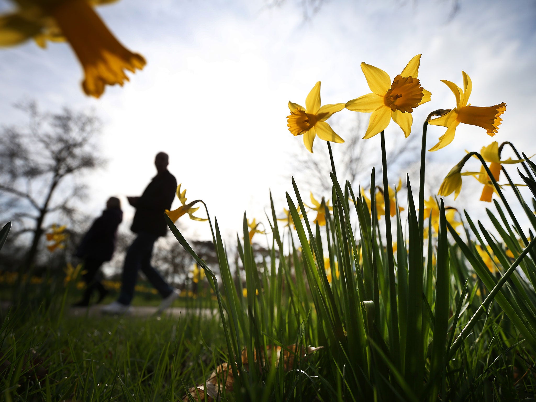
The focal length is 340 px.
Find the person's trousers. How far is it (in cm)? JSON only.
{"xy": [142, 262], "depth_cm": 441.4}
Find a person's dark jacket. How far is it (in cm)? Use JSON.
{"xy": [155, 205], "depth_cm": 303.6}
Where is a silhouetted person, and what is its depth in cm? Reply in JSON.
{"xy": [147, 237], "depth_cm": 406.0}
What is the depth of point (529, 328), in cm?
126.1
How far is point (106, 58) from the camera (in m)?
0.794
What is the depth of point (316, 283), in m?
1.262
